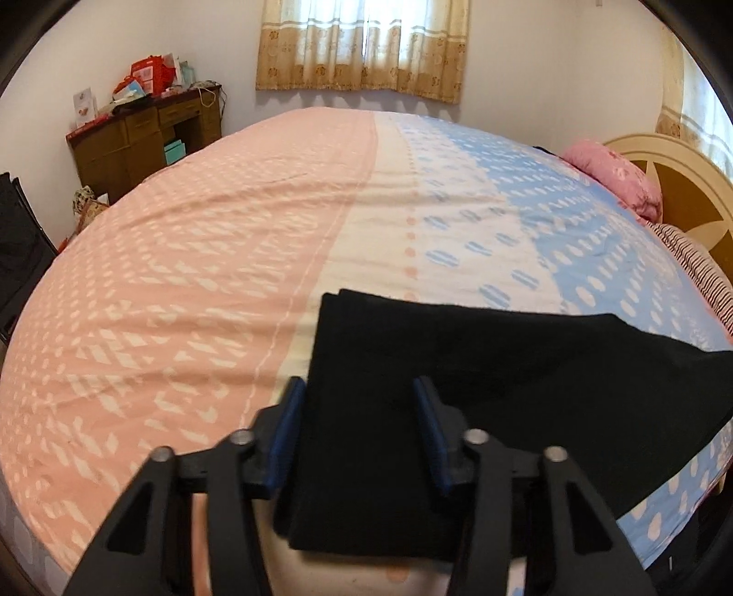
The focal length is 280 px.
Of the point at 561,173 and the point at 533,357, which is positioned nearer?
the point at 533,357

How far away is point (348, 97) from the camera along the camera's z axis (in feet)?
5.589

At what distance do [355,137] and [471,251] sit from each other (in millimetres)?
482

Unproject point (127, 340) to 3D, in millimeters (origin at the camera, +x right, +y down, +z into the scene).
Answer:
(-143, 17, 130)

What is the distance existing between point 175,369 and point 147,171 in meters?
1.729

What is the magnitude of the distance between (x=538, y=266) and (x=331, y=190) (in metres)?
0.254

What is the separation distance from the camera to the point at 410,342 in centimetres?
13.2

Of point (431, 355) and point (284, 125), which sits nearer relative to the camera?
point (431, 355)

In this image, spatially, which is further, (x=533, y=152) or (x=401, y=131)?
(x=533, y=152)

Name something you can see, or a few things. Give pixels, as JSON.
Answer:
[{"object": "wooden desk", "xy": [142, 133]}]

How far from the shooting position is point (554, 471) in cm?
5.3

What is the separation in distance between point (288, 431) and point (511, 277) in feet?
0.787

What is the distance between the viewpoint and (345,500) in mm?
83

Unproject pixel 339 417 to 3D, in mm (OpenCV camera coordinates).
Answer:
(-7, 42, 107)

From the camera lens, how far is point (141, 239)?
0.207 meters

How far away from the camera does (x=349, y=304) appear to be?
0.142 m

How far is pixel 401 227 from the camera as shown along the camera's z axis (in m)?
0.272

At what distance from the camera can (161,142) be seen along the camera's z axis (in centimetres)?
115.1
